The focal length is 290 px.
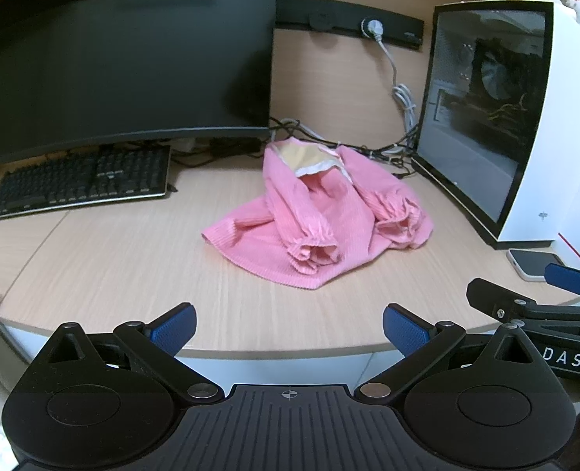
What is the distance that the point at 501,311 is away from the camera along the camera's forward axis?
12.5 centimetres

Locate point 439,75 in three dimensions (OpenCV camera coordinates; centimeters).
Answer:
(31.8, -34.2, 50.5)

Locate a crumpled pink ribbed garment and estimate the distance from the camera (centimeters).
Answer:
[319, 215], 33.2 centimeters

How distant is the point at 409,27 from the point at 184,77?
516mm

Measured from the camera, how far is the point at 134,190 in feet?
1.437

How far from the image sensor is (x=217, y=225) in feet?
1.158

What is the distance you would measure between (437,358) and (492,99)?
493mm

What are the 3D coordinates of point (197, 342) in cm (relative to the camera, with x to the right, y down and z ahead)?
(-8.5, 9.8, 24.9)

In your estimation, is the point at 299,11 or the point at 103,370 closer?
the point at 103,370

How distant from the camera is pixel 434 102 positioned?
54.5cm

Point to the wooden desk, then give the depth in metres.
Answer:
(111, 266), 0.318 metres

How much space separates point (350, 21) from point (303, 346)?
0.640 metres

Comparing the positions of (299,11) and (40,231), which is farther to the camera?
(299,11)

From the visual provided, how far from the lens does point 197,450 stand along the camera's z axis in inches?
1.65

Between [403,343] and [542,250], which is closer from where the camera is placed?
[403,343]

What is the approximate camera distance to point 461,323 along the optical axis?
27.9cm

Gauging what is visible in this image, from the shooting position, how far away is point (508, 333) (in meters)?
0.077

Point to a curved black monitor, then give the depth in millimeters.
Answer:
[123,70], 391 millimeters

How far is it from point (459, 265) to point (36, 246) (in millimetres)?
630

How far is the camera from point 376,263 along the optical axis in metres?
0.359
